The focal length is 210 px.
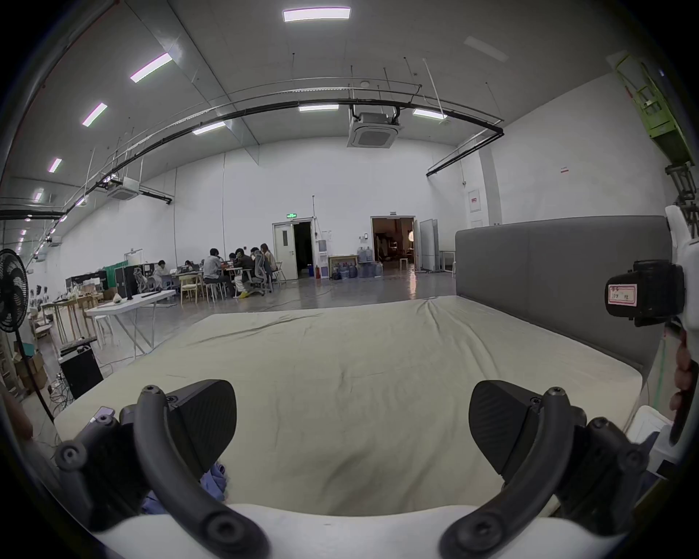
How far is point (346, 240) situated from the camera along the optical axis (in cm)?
700.8

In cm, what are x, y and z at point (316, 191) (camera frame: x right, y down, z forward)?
(-115.5, -304.6, 664.9)

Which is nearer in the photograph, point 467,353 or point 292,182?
point 467,353

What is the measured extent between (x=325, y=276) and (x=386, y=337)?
6.182 m

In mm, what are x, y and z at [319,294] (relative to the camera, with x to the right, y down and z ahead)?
(-684, 329, 4566)

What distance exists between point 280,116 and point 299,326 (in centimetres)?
656.8

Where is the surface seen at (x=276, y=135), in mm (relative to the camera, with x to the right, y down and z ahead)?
(-2531, -4998, 5742)

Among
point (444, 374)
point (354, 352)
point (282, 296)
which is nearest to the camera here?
point (444, 374)

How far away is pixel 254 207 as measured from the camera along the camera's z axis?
6.482 meters

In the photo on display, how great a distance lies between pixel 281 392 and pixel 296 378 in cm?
8.2

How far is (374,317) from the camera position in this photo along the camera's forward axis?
1.195 meters

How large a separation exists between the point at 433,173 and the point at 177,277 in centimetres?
889.6

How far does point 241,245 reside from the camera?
21.724ft

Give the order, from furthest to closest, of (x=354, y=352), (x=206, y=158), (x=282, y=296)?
1. (x=206, y=158)
2. (x=282, y=296)
3. (x=354, y=352)

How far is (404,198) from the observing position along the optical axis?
22.910 ft

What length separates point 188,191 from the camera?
19.645 ft

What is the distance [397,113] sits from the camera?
3.015m

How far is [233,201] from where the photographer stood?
6.335 meters

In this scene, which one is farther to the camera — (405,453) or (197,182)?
(197,182)

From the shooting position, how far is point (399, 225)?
25.150 feet

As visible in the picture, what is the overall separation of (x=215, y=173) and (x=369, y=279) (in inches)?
271.76

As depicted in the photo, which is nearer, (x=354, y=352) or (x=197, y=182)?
(x=354, y=352)

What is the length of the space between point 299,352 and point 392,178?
7.428 metres
